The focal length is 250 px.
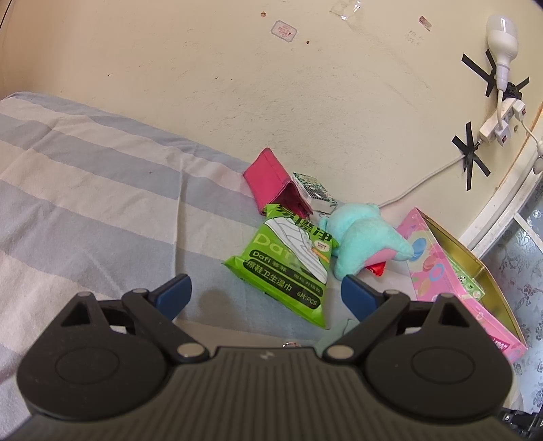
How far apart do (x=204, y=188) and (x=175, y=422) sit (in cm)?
25.2

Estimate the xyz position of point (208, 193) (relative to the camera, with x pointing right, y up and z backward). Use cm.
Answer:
(-6.0, 2.6, -26.5)

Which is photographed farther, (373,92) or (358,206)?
(373,92)

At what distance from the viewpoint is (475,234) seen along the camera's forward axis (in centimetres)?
57.3

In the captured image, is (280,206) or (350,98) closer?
(280,206)

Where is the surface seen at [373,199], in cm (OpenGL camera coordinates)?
(22.2, 3.9, -48.8)

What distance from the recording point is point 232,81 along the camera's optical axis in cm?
32.3

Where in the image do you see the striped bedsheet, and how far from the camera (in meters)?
(85,189), 0.179 meters

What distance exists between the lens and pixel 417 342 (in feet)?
0.187

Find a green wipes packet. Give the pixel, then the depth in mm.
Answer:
(281, 261), 195 mm

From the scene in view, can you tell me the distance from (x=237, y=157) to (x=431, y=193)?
44.8 cm

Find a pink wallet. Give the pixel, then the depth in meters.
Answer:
[271, 189], 0.285 meters

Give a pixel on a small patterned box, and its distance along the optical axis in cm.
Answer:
(312, 189), 36.9 cm

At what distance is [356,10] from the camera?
0.262 metres

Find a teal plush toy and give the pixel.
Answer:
(363, 244)

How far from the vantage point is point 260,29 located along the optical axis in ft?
0.913

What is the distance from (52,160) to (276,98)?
0.307m

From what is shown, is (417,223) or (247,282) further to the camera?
(417,223)

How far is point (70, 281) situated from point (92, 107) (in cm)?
30.9

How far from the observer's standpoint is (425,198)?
50.4 cm

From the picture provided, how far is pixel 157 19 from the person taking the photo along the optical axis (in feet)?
0.804

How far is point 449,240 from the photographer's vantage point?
47.8 cm
